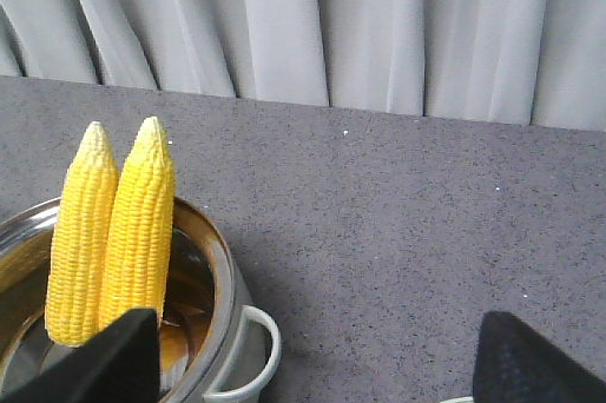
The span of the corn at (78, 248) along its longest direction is 17.6cm.
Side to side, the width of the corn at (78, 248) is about 3.9cm.
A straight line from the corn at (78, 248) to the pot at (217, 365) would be 15.4cm long.
